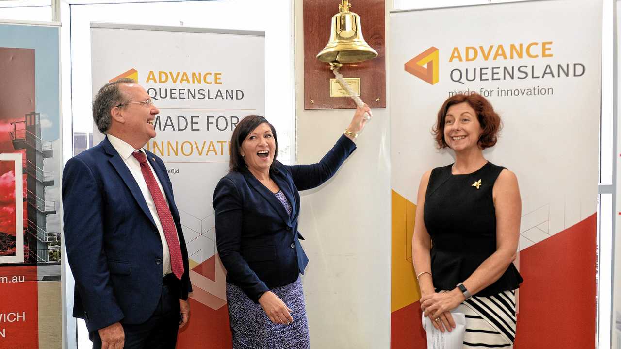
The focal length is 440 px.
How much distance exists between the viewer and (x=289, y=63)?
282 centimetres

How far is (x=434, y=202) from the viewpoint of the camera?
2.09 meters

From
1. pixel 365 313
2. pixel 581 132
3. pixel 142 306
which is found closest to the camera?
pixel 142 306

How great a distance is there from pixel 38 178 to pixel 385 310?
208cm

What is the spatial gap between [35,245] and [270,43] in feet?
5.98

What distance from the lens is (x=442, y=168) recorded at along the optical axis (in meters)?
2.26

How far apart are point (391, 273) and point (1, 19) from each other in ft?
8.18

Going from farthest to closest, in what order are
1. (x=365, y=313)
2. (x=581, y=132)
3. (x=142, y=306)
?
(x=365, y=313) > (x=581, y=132) > (x=142, y=306)

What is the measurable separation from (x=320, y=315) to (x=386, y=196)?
2.64 feet

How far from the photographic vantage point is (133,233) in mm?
1770

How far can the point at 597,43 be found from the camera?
221 cm

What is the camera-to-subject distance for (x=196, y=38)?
247 cm

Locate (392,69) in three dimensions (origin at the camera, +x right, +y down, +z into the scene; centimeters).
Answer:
(44, -57, 242)

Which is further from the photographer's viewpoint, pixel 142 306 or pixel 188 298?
pixel 188 298

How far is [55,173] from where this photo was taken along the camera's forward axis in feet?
8.01

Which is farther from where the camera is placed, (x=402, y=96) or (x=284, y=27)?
(x=284, y=27)

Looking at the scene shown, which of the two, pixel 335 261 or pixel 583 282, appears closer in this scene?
pixel 583 282

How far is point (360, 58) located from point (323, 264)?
1205mm

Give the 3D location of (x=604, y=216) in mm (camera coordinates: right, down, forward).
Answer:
(1636, 235, 2475)

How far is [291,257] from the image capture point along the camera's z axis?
2109 mm

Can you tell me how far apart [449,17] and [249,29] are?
1.09 metres

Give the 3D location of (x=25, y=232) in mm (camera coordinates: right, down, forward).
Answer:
(-1539, 315, 2402)

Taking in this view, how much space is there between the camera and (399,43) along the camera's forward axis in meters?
2.41
